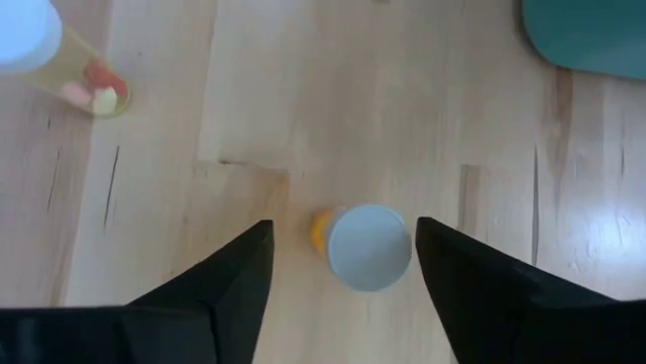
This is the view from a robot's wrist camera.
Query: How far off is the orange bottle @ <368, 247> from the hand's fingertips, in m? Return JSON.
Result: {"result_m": 0.016}
